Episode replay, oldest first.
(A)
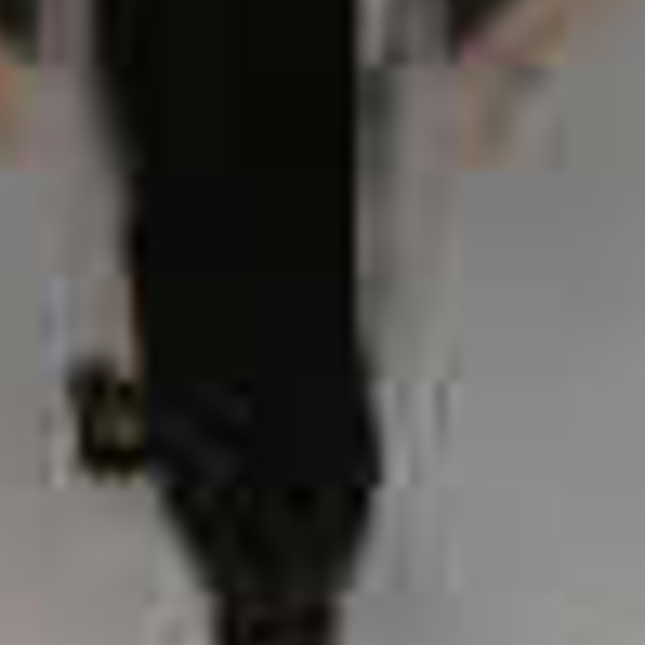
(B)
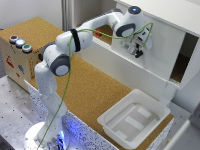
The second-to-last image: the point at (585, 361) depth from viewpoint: 29.2 cm
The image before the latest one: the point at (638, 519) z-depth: 31.0 cm
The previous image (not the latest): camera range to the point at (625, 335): 29.2 cm
